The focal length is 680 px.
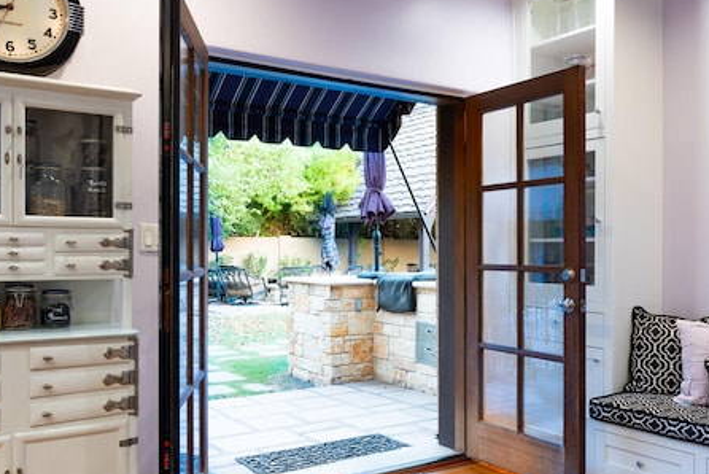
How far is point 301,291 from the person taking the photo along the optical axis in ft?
21.2

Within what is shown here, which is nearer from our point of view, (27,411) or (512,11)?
(27,411)

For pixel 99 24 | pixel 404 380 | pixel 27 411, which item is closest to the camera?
pixel 27 411

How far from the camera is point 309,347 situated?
6.35 metres

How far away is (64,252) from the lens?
2.37 m

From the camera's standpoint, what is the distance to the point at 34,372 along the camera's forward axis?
2.22 metres

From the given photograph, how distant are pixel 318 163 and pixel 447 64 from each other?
41.1 feet

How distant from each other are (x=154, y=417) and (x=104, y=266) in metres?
0.75

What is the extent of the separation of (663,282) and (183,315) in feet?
8.34

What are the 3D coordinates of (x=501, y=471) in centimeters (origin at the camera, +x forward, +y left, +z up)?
(357, -78, -125)

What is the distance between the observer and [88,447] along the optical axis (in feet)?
7.53

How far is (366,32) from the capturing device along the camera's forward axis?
11.1ft

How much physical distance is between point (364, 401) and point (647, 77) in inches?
124

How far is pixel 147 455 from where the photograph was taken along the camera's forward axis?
2.80 metres

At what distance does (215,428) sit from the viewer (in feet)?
14.9

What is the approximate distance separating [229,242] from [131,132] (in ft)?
43.7

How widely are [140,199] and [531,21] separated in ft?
7.87

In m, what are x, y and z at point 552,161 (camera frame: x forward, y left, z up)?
(3.29, -0.96, 0.37)

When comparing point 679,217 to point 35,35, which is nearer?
point 35,35

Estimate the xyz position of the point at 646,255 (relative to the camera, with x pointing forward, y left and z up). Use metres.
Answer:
(3.51, -1.52, -0.10)

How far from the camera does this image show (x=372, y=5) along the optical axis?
3.40 m

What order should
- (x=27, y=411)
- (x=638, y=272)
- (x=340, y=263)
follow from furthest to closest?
1. (x=340, y=263)
2. (x=638, y=272)
3. (x=27, y=411)

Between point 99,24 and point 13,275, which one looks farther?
point 99,24
